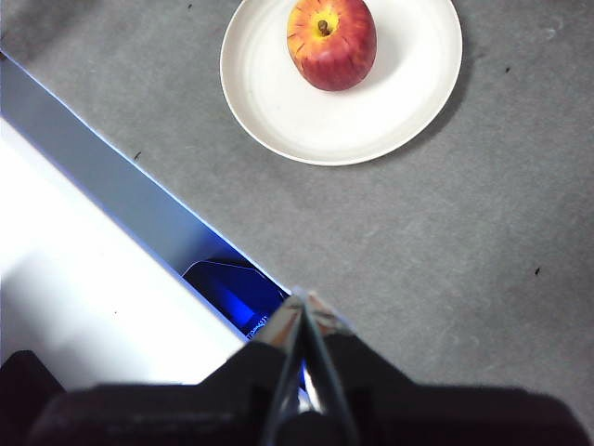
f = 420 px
Query: need distance the apple at x=331, y=42 to the plate at x=279, y=103
Reply in plain English.
Result: The estimated distance from the plate at x=279, y=103 to the apple at x=331, y=42 is 80 mm.
Query: Tell me the distance between the camera and the apple at x=331, y=42. Reply in plain English.
Result: The range from the camera to the apple at x=331, y=42 is 306 mm.
Query: At what distance from the camera does the plate at x=279, y=103 appear? Reply in plain English.
Result: From where the picture was taken, the plate at x=279, y=103 is about 369 mm away.
Query: Give me the depth of the point at x=261, y=373. Reply in plain English.
Result: The camera sees the point at x=261, y=373 at a depth of 83 mm.
Query: What depth would a depth sensor at the camera report for the point at x=169, y=112? Reply in plain English.
Result: The point at x=169, y=112 appears at a camera distance of 391 mm.
